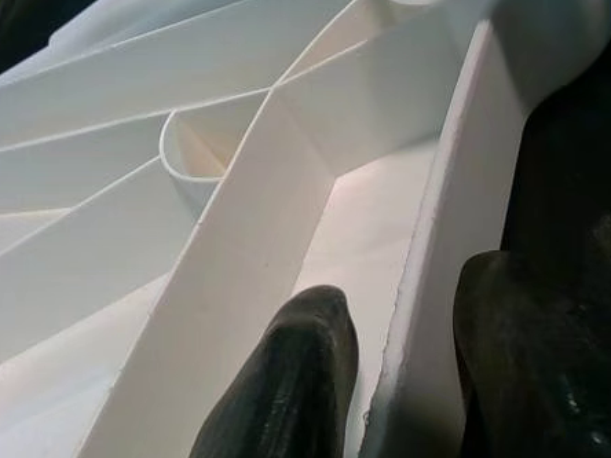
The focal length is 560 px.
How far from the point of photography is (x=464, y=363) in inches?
3.56

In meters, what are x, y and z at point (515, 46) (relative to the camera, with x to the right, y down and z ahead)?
(0.052, -0.045, 0.133)

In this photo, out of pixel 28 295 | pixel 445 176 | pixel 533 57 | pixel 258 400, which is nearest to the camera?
pixel 258 400

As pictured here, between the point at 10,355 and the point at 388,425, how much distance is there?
0.190 metres

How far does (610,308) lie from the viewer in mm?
101

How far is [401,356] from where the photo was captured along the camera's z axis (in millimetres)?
80

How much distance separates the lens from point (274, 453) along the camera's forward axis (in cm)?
6.0

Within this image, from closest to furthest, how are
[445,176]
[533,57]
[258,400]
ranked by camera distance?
[258,400] < [445,176] < [533,57]

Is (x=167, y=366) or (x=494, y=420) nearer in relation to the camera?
(x=494, y=420)

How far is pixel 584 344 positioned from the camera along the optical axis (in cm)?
6.5

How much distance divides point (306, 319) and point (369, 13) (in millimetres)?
109

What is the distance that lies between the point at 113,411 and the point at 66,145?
161mm

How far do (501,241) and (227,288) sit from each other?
64 millimetres

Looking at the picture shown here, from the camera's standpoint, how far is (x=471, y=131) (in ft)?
0.359

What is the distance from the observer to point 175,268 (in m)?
0.124

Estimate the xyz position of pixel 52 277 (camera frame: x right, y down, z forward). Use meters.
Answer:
(-0.086, 0.017, 0.198)

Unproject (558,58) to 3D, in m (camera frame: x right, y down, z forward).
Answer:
(0.065, -0.044, 0.139)

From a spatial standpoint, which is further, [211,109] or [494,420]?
[211,109]

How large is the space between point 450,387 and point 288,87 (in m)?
0.102

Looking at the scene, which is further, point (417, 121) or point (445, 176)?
point (417, 121)

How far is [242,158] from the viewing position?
148 millimetres

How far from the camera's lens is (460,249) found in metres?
0.097

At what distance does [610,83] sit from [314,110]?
0.264 feet
